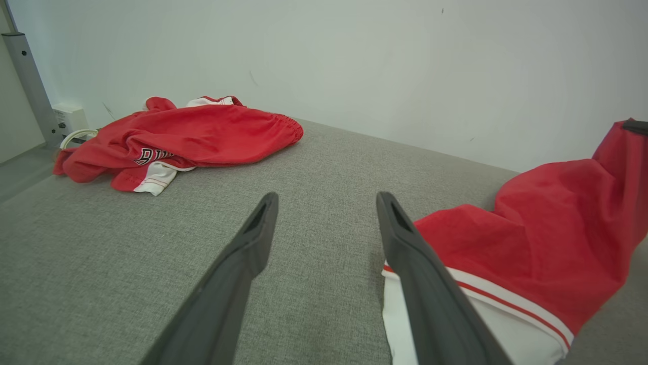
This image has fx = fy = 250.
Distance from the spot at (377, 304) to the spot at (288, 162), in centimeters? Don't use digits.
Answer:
nineteen centimetres
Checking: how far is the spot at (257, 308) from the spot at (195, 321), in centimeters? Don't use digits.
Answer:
twelve centimetres
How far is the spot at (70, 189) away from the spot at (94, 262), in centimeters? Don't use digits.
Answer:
eleven centimetres
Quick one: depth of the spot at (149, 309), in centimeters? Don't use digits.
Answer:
fifteen centimetres
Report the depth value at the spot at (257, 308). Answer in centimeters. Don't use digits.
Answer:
sixteen centimetres
